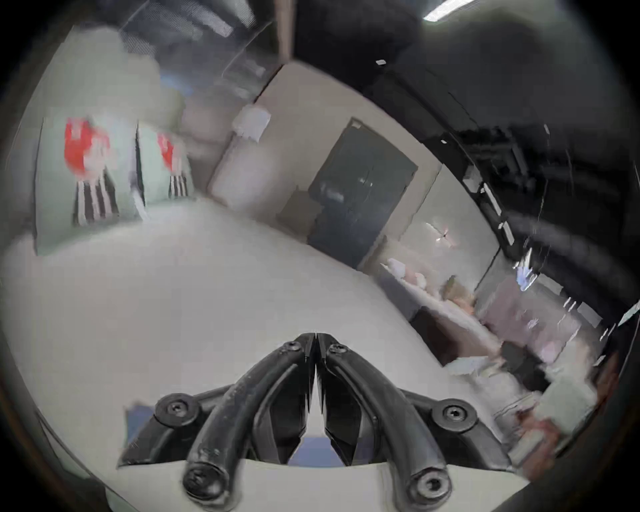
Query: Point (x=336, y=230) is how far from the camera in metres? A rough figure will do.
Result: approximately 3.0 m
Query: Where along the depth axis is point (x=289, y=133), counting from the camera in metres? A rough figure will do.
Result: approximately 2.3 m
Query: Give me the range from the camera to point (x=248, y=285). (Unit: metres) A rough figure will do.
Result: approximately 0.6 m
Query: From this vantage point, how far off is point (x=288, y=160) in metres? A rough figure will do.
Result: approximately 2.5 m
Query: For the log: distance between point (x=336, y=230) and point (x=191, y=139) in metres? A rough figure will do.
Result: approximately 2.4 m
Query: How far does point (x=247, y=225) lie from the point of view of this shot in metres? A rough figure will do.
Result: approximately 1.0 m
